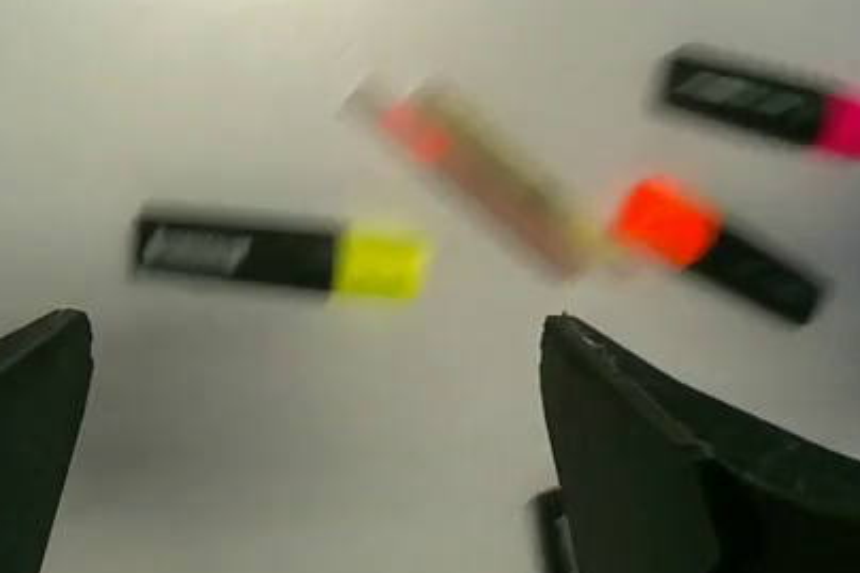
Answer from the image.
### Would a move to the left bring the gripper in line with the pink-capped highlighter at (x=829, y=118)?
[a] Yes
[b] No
b

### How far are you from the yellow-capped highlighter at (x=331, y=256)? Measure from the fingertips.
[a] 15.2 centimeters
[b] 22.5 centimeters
a

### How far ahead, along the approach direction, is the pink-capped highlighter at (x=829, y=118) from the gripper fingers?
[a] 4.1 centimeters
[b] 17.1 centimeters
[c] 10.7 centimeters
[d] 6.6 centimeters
b

